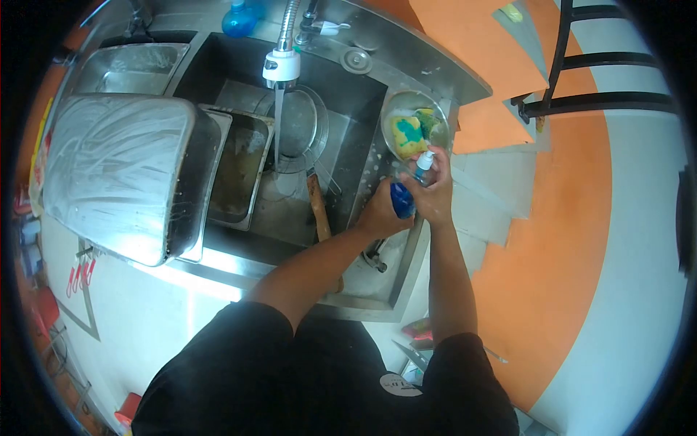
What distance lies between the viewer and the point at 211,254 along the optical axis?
16.00 inches

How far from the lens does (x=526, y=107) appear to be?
478mm

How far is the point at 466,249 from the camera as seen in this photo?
1497mm

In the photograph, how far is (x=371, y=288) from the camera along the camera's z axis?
0.558 metres

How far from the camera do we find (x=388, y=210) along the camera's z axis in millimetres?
468

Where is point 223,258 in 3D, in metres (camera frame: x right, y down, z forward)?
(-0.282, 0.081, 0.420)

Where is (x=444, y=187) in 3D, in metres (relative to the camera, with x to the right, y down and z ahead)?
(0.169, -0.062, 0.386)

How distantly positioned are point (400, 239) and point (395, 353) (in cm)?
141.3

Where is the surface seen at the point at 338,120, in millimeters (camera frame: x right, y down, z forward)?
(-56, -375, 767)

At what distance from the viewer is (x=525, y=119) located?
0.503m

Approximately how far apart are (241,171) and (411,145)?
1.718 feet

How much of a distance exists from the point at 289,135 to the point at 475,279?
5.554 ft

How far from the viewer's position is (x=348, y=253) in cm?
39.7

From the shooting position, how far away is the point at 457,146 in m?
0.907

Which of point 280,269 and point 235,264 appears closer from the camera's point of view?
point 280,269

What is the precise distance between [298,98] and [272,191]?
327 millimetres

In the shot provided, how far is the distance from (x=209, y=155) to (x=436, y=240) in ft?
1.534

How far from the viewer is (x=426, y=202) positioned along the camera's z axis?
1.296 feet

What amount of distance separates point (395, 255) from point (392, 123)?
12.95 inches
